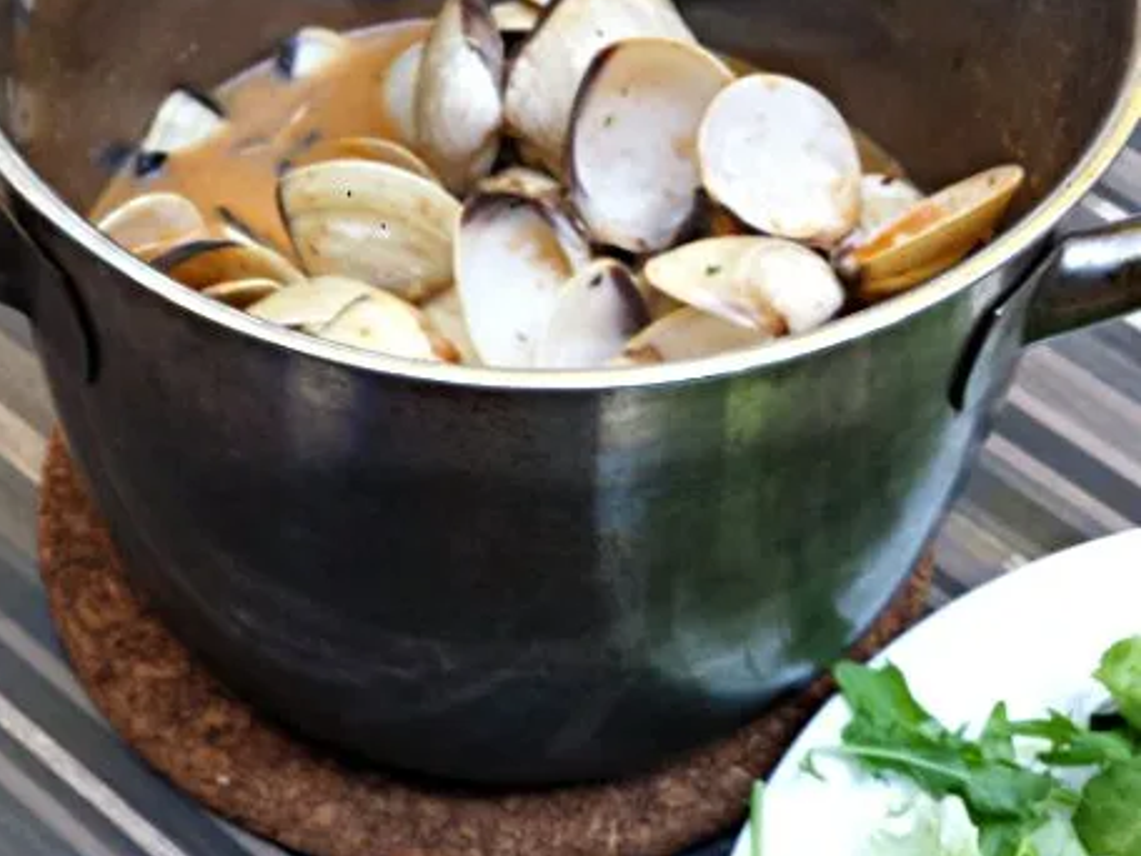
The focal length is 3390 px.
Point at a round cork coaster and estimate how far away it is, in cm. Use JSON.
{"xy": [349, 789], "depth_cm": 64.9}
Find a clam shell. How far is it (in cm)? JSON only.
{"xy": [641, 141], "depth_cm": 63.9}
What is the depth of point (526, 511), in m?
0.533
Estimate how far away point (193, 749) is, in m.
0.656
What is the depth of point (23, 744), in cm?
67.2
